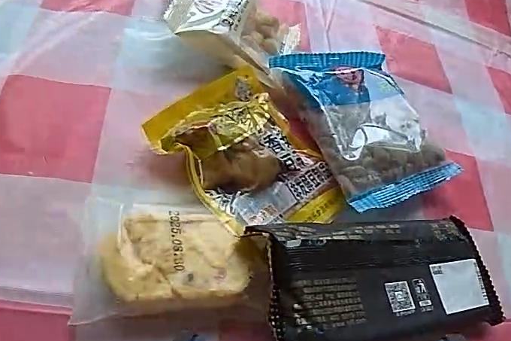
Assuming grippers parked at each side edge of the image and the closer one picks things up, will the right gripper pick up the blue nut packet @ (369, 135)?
Yes
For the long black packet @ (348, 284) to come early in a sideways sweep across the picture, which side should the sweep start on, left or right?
Right
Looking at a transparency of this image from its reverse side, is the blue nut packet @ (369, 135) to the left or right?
Left
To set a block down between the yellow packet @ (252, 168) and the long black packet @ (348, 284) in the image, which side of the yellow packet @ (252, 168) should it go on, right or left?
Right
